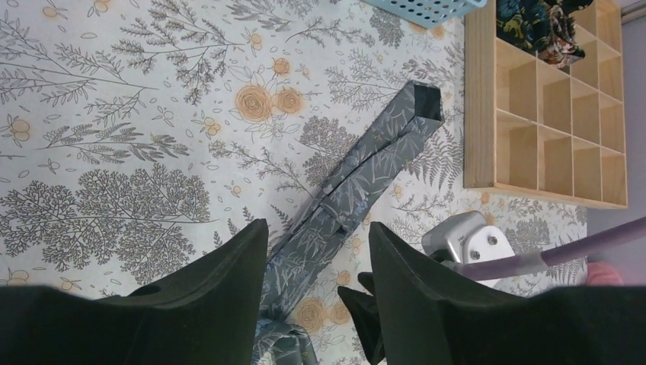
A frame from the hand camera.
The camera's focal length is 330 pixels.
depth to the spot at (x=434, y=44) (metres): 0.487
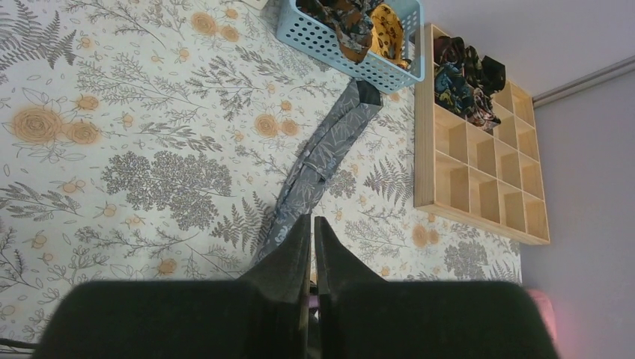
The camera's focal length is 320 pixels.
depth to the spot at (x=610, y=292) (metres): 0.709
